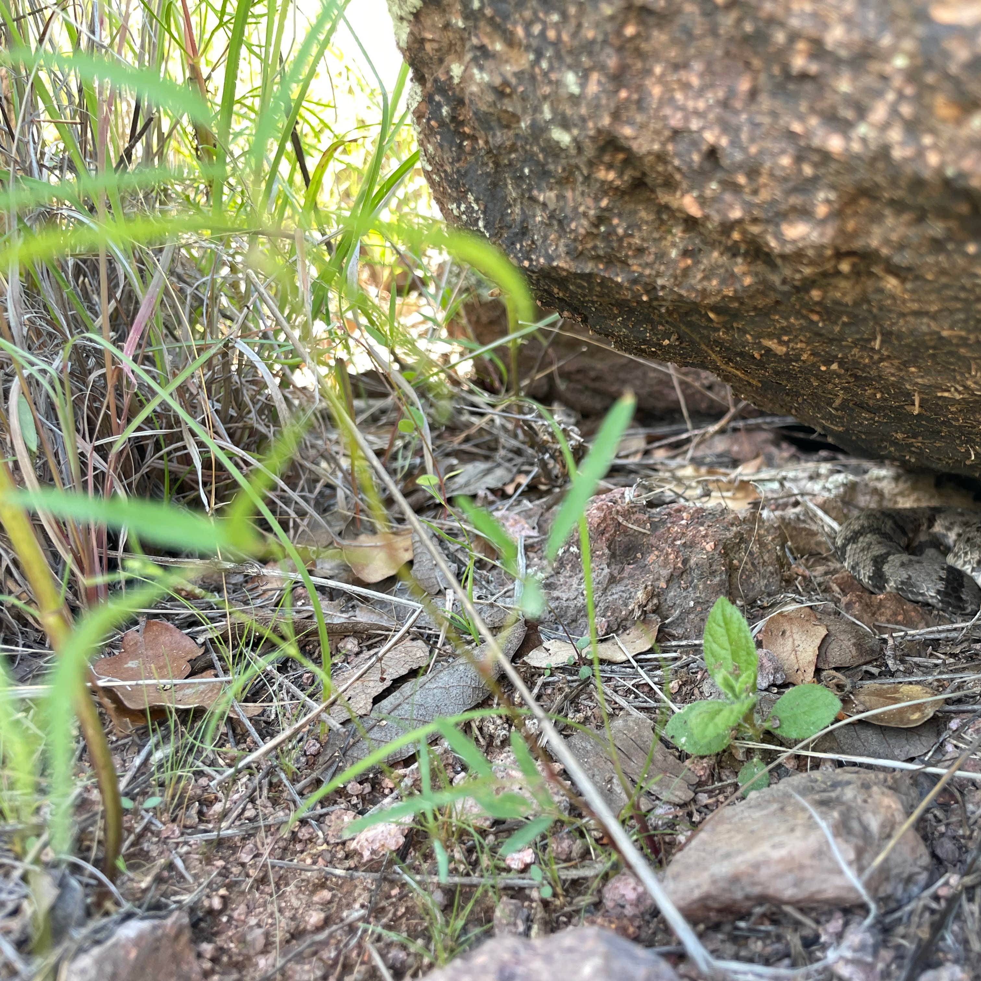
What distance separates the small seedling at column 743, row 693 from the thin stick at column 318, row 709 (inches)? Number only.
5.9

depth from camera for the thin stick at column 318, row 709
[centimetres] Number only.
39.3

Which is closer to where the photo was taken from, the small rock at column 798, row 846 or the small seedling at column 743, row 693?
small rock

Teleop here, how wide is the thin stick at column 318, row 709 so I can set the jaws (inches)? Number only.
0.1

